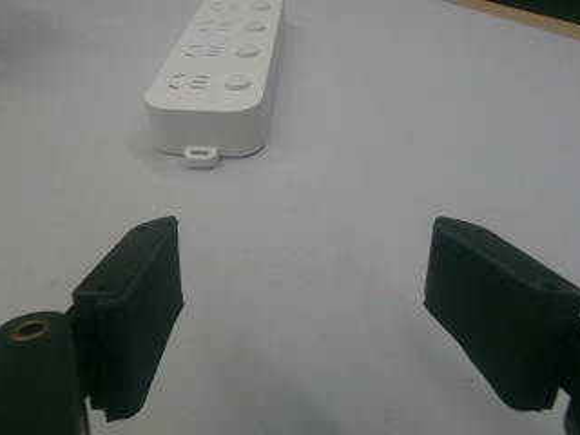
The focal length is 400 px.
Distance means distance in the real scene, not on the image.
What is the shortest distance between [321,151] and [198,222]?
0.288 ft

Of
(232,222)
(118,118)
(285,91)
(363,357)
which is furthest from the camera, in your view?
(285,91)

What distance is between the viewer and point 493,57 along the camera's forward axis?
333 millimetres

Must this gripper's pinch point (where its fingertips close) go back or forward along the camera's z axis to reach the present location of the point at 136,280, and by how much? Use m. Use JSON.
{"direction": "back", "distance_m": 0.044}

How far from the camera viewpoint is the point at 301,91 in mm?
286

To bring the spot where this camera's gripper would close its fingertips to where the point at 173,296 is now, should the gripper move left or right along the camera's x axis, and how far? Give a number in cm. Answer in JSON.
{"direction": "left", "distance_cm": 2.7}

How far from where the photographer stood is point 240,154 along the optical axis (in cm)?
22.6

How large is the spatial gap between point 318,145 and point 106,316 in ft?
0.633

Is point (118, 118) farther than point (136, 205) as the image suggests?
Yes

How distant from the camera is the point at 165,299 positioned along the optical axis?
8.4 cm

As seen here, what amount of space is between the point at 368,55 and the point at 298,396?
0.922 feet

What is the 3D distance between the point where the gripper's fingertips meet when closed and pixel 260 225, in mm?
81

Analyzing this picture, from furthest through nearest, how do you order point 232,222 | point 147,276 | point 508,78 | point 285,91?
point 508,78, point 285,91, point 232,222, point 147,276

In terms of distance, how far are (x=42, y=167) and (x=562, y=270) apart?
270 millimetres

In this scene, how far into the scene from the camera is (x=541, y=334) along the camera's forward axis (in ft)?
0.236

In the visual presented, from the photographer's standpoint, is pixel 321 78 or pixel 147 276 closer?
pixel 147 276

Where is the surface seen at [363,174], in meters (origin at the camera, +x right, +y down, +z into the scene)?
(0.040, -0.024, 0.222)

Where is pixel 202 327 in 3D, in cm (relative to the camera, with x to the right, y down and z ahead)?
(-3.5, 4.3, 15.4)

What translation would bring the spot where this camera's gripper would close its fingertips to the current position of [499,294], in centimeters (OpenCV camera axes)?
(4.0, 0.9, -3.3)

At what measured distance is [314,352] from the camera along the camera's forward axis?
0.149 m

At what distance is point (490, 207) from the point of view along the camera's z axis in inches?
8.21

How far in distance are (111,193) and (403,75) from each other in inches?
9.04

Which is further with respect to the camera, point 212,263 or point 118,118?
point 118,118

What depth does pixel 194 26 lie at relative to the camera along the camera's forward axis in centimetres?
28.3

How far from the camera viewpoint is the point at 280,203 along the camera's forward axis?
204 mm

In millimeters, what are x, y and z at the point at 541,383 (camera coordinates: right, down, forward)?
(45, 30, 75)

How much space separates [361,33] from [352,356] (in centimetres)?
30.7
